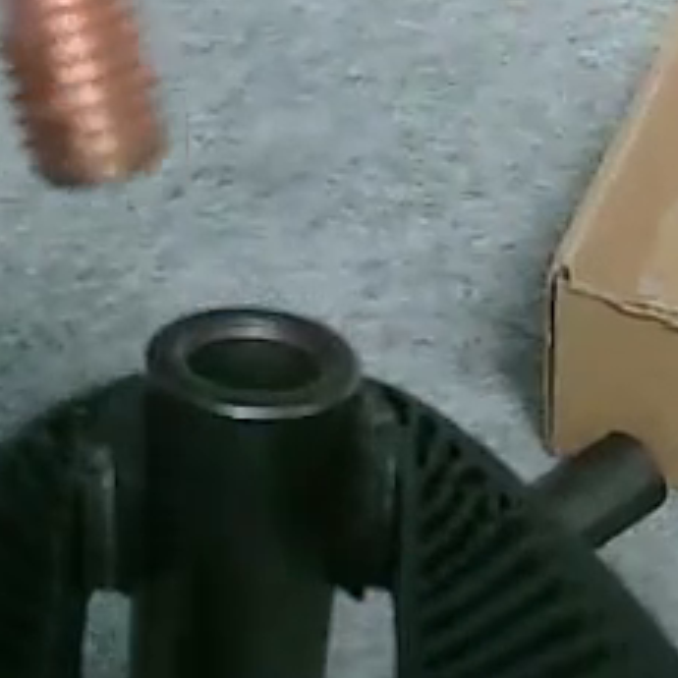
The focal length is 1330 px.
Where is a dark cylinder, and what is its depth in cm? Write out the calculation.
Position in the image: (252, 402)
Edges: (145, 526), (340, 535)
Span in the image = √((340 - 145)² + (535 - 526)²) = 195 px
Actual span ≈ 1.7 cm
Distance = focal length × actual span / span in the image = 1330 × 1.7 / 195 = 11.6 cm
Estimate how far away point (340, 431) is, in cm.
11.4
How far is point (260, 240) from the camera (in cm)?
37.6
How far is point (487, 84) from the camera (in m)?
0.444
